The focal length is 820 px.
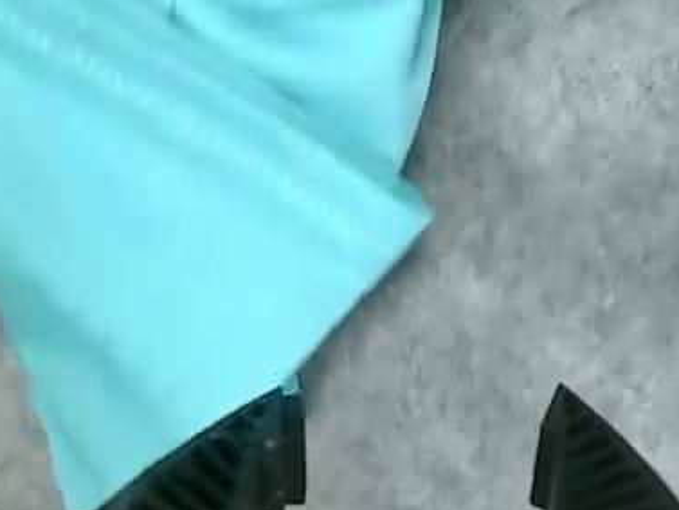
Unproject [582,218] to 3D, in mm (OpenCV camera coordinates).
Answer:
(53, -8, 180)

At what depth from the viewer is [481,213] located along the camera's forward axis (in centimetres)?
18.1

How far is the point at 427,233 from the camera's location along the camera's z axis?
183 mm

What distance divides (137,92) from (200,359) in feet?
0.202

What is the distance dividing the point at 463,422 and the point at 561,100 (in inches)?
3.27

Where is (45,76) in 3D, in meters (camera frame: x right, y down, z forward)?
(-0.059, -0.036, 0.169)

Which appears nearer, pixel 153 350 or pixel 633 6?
pixel 633 6

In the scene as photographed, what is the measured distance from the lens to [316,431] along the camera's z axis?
0.684 feet

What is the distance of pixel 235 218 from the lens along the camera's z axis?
0.572 feet

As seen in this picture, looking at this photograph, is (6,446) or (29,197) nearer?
(29,197)

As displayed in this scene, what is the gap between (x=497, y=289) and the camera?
188 mm

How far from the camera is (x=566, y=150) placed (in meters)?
0.174

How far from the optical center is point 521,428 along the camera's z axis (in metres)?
0.204

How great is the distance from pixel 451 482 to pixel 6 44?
14.7 centimetres

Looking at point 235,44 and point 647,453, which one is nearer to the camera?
point 235,44

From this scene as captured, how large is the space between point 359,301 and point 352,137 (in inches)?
1.64

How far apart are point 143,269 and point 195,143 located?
0.033m

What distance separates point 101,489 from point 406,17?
5.53 inches

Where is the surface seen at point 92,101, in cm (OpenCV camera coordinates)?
(-5.0, -3.1, 16.9)

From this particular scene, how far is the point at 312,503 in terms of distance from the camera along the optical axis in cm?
21.9

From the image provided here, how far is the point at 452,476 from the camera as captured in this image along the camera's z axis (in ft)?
0.695
